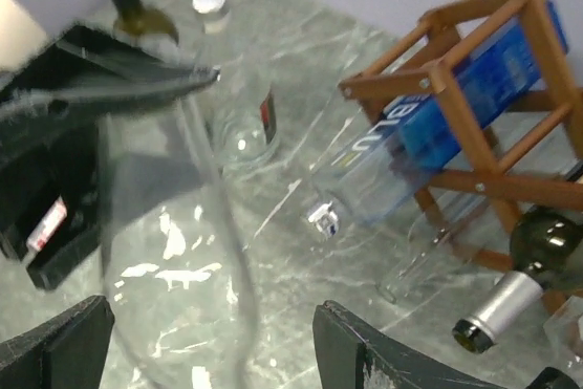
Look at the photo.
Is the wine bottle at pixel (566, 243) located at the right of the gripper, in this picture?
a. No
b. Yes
b
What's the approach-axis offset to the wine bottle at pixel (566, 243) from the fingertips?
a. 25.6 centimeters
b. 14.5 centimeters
b
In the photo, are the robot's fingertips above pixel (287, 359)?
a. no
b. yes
b
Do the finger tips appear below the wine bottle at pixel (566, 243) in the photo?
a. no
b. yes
b
